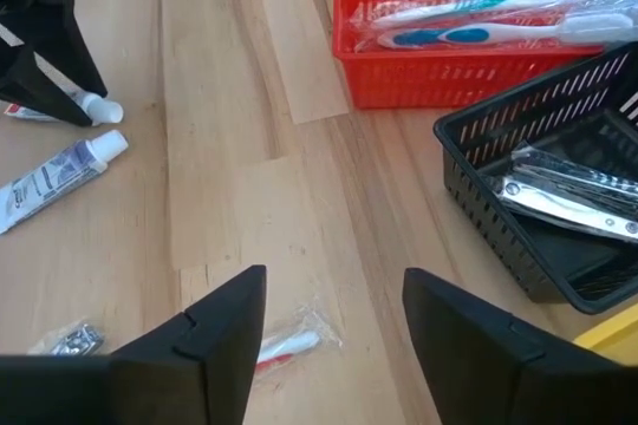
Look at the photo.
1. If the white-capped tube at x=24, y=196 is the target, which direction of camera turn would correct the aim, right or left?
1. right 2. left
2.
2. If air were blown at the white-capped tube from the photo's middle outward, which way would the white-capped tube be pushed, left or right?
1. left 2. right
1.
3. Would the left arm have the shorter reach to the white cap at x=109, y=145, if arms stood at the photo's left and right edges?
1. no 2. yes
2.
